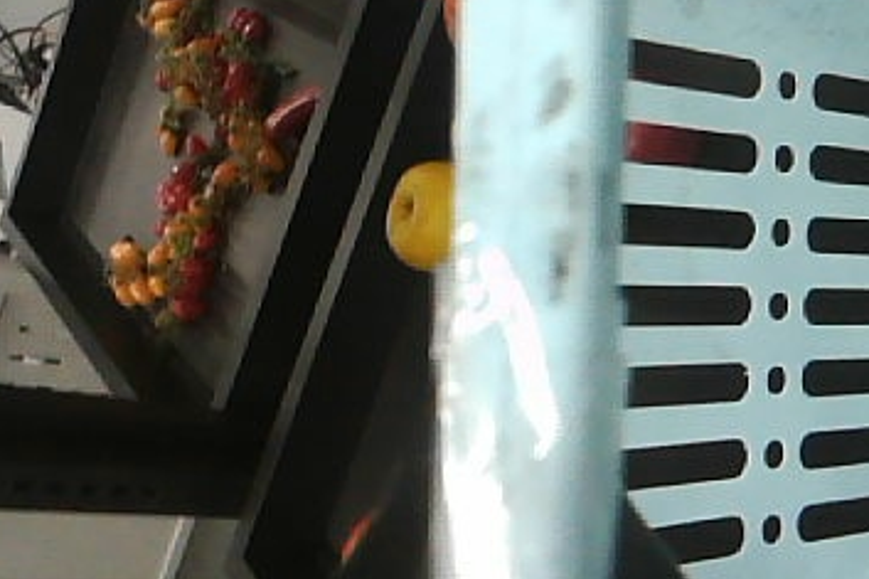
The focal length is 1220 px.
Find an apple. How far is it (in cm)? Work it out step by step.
Pixel: (422, 195)
Opposite edges: (419, 163), (419, 269)
Span in the image = 269 − 163 = 106 px
True span ≈ 7.8 cm
Depth = focal length × true span ÷ span in the image = 1220 × 7.8 ÷ 106 = 89.8 cm
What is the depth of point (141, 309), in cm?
134.2
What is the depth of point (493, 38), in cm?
8.6
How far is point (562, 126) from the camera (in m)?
0.083
